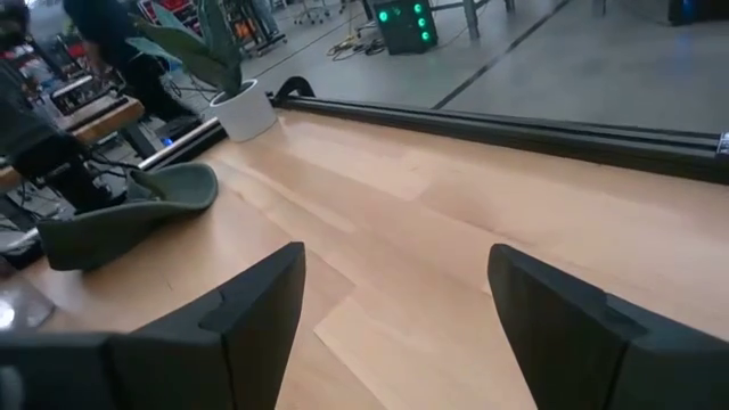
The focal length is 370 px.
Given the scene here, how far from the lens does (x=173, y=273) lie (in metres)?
0.377

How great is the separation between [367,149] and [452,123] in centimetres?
10.0

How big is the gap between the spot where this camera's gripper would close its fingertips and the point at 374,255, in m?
0.184

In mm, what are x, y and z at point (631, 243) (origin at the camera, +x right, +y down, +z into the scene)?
(162, 23, 220)

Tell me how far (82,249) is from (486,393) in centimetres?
45.0

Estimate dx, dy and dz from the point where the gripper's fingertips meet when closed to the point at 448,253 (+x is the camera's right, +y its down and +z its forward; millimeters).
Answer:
(51, 16, 157)

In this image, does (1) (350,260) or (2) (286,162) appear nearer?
(1) (350,260)

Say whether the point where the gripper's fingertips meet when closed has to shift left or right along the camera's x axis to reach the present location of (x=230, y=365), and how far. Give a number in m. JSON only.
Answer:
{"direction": "left", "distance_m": 0.032}

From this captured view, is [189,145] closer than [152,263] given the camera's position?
No

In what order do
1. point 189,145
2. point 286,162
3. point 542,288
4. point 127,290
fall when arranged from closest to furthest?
point 542,288
point 127,290
point 286,162
point 189,145

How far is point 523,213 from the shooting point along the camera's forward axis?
268mm

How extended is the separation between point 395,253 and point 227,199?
26.6cm

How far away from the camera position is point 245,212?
41.7cm

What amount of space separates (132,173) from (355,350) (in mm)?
480

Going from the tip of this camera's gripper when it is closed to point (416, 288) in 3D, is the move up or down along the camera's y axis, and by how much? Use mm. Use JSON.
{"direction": "down", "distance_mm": 39}

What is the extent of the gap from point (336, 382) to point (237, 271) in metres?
0.163

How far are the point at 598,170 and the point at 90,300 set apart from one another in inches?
19.89

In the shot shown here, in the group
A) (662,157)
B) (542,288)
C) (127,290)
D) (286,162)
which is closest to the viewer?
(542,288)

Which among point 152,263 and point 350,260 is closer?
point 350,260

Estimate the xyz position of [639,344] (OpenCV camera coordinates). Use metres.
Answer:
(0.043, 0.021, 0.056)

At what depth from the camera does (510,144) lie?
34.1 centimetres

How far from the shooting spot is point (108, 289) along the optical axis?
15.67 inches

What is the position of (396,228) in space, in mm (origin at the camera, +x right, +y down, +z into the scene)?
(28, 19, 306)

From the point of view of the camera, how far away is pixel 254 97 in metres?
0.611

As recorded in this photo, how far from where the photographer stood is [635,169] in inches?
10.53

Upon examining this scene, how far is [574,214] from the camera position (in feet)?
0.822

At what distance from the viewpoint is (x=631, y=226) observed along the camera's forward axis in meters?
0.229
